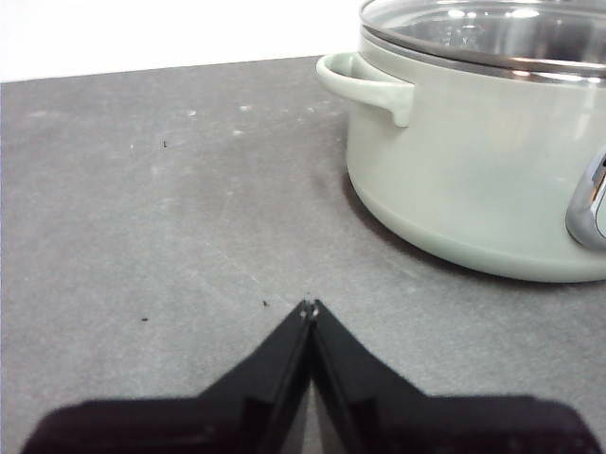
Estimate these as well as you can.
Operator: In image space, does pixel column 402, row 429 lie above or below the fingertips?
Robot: below
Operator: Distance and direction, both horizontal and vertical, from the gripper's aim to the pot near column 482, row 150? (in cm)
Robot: right 8.8; up 3.2
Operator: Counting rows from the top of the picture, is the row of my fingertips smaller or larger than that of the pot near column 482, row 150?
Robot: larger
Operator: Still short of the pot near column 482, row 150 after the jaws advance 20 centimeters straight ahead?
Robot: nope
